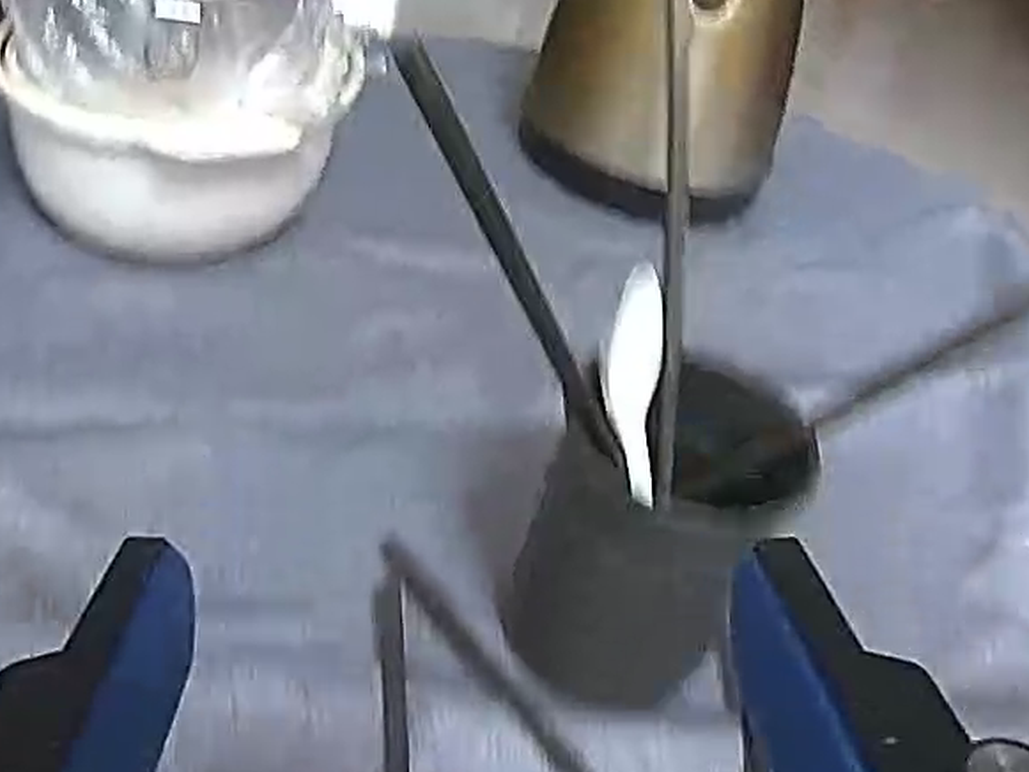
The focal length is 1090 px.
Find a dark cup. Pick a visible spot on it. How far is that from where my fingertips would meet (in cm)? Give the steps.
Where the fingertips would meet: at (451, 561), depth ≈ 13.1 cm
Dark cup: at (617, 595), depth ≈ 30.5 cm
Forward = object depth − fingertip depth = 30.5 − 13.1 = 17.4 cm
Right of the fingertips ≈ 4.8 cm
Down from the fingertips ≈ 5.7 cm
Distance = √(forward² + right² + down²) = √(17.4² + 4.8² + 5.7²) = 18.9 cm
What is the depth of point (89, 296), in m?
0.456
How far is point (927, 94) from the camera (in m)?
2.671
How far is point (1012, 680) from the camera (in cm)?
36.5
